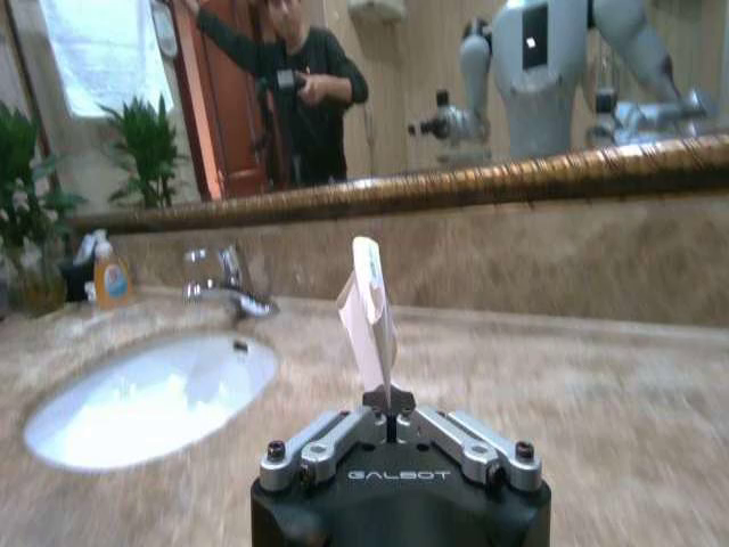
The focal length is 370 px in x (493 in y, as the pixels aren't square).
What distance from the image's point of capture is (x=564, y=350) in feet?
1.545

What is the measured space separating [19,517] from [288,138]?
4.986ft

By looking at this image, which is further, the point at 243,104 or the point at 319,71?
the point at 243,104

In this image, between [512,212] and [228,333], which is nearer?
[512,212]

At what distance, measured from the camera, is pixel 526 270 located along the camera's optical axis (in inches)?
21.40

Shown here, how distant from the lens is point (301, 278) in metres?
0.795

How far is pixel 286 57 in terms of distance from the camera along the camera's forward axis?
5.890ft

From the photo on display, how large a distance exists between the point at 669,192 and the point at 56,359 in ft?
3.526

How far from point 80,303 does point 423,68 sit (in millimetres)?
2461

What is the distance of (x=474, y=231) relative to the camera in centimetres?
57.7

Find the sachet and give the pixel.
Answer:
(369, 318)

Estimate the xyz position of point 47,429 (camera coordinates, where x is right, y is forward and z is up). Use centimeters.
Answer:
(-47.0, 54.2, -16.4)

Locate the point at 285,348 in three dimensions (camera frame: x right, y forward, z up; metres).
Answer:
(-0.138, 0.626, -0.085)

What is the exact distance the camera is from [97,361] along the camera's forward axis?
29.23 inches

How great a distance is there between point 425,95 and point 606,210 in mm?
2534

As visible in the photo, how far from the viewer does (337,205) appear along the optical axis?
70.4 cm

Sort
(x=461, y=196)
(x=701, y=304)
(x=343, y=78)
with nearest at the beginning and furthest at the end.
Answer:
(x=701, y=304) → (x=461, y=196) → (x=343, y=78)

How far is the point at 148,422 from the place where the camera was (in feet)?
1.753
